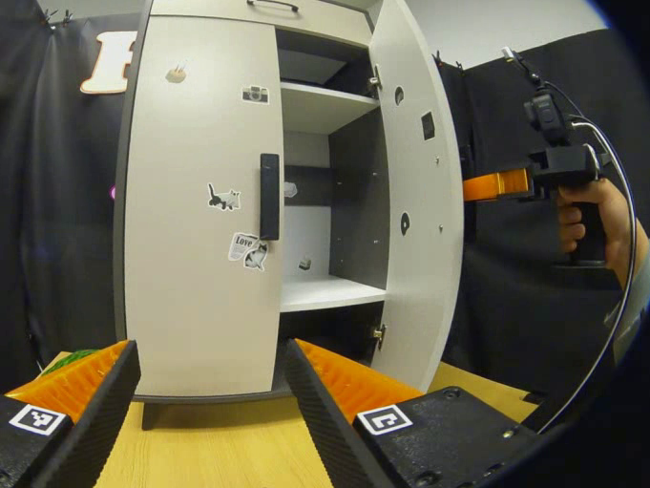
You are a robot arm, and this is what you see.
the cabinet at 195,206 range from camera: 42 centimeters
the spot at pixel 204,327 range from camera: 45 centimeters
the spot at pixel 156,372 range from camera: 43 centimeters
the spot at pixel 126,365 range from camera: 11 centimeters
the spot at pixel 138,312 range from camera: 39 centimeters
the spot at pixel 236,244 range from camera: 45 centimeters
